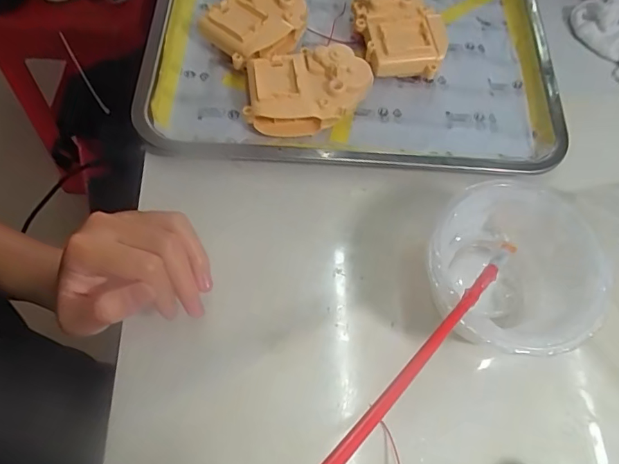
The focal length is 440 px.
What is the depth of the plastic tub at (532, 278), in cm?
30.0
